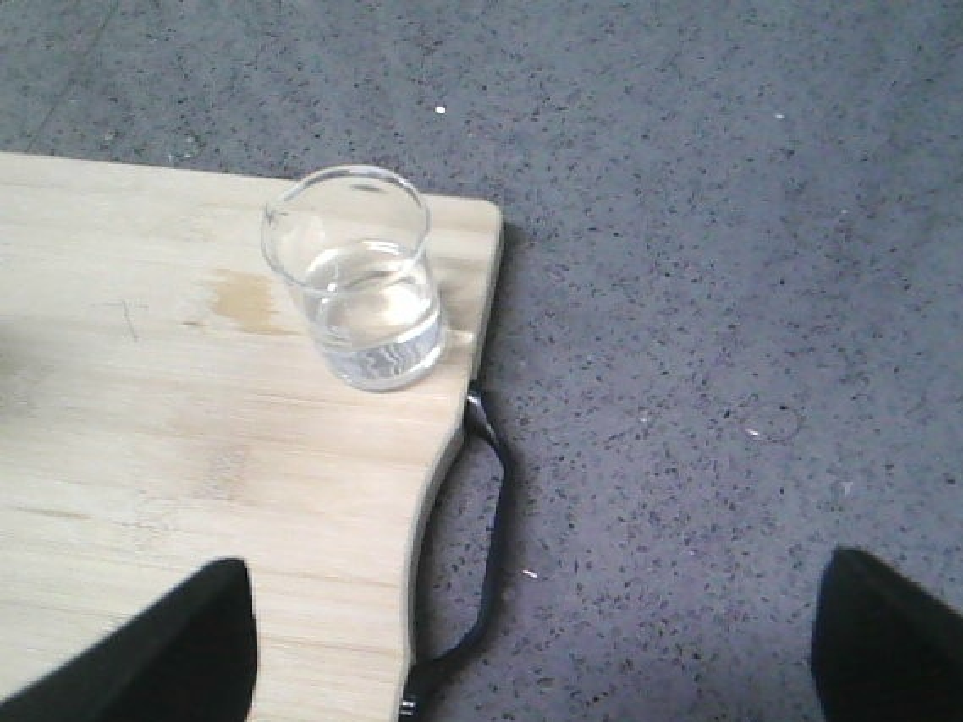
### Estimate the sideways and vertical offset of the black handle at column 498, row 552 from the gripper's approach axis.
Left 0.6 in, down 2.8 in.

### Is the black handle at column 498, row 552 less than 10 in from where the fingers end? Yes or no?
Yes.

